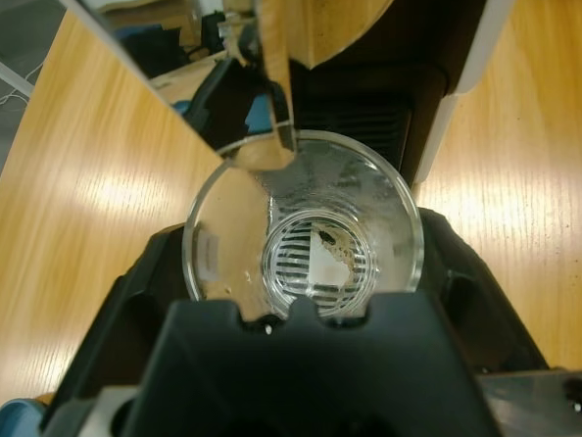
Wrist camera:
What distance is there between the spot at (557, 423) and the spot at (125, 80)?
(a) 375 millimeters
(b) 659 millimeters
(c) 1156 millimeters
Answer: (a)
For this image, determine the depth of the spot at (557, 423).
(a) 39 millimeters
(b) 104 millimeters
(c) 64 millimeters
(d) 168 millimeters
Answer: (a)
What depth does the camera see the spot at (41, 330) at?
(a) 111 millimeters
(b) 527 millimeters
(c) 242 millimeters
(d) 51 millimeters
Answer: (c)
Estimate depth: the spot at (125, 80).
(a) 177 millimeters
(b) 305 millimeters
(c) 525 millimeters
(d) 103 millimeters
Answer: (b)
In this picture, how far from the camera is the spot at (468, 221)?
(a) 176 millimeters
(b) 272 millimeters
Answer: (a)
